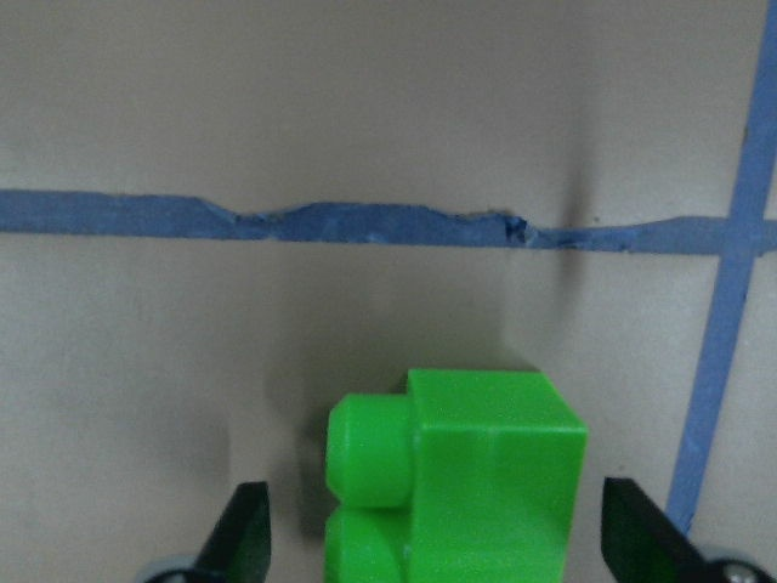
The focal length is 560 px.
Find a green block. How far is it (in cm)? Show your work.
Location: (454, 474)
Edges: (327, 476), (578, 476)
Size in pixels = 578 − 327 = 251 px
Real size ≈ 5.7 cm
Distance = focal length × real size ÷ size in pixels = 560 × 5.7 ÷ 251 = 12.7 cm
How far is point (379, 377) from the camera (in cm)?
15.2
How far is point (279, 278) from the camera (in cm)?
14.2
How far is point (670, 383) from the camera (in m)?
0.159
